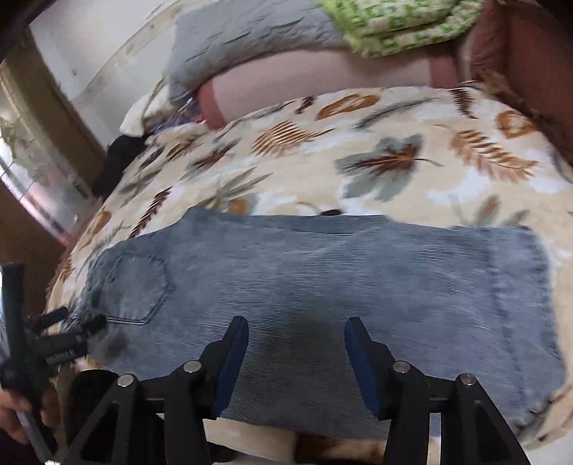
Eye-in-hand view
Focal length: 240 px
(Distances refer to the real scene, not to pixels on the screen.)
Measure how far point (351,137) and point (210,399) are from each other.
Roughly 40.1 cm.

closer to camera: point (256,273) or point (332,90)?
Point (256,273).

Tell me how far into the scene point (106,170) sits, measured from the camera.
Roughly 71.2 cm.

